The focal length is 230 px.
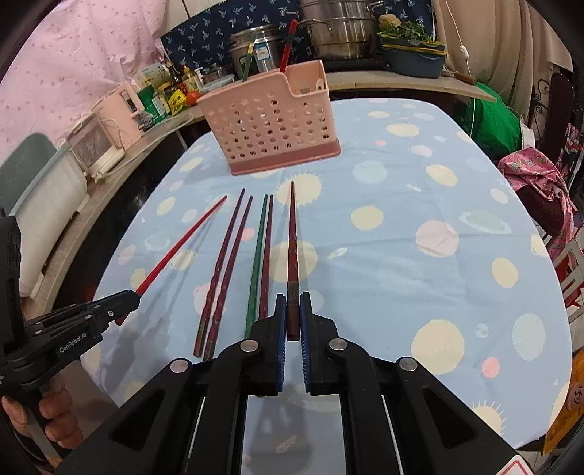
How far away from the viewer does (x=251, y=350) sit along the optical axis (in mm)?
71

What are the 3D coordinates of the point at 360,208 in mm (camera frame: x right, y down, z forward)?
(74, -42, 245)

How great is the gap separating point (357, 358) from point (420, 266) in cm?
15.3

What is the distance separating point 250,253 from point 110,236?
743 millimetres

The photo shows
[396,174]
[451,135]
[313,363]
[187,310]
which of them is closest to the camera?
[313,363]

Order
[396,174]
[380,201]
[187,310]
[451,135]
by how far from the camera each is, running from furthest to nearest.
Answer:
[451,135]
[396,174]
[380,201]
[187,310]

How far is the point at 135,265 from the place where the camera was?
29.5 centimetres

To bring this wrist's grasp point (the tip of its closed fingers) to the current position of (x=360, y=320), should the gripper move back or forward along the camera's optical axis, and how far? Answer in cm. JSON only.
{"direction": "forward", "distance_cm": 4.4}

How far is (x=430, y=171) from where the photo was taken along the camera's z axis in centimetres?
25.4

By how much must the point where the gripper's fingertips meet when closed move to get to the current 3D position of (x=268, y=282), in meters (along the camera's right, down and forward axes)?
(-0.026, 0.000, 0.089)

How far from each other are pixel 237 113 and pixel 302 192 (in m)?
0.150

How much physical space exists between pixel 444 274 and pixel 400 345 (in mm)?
77

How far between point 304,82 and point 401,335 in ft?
1.145

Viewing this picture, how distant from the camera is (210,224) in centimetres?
29.9

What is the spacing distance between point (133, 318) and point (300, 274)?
9.03 inches

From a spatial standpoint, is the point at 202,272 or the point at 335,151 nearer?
the point at 202,272

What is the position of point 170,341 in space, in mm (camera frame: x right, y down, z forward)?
(-132, 103, 202)

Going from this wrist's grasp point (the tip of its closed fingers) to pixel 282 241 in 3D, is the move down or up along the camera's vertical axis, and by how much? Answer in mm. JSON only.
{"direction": "up", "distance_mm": 41}

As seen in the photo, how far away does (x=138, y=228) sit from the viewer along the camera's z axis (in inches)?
14.10

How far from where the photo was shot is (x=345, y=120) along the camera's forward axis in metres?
0.399

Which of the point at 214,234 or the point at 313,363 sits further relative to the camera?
the point at 214,234

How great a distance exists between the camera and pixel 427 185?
0.240 metres

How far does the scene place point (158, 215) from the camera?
1.182 ft

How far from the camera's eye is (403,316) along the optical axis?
16.3 centimetres

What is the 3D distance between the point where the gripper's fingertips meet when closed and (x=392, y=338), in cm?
8.9

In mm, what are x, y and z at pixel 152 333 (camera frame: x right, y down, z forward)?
(-164, 102, 212)
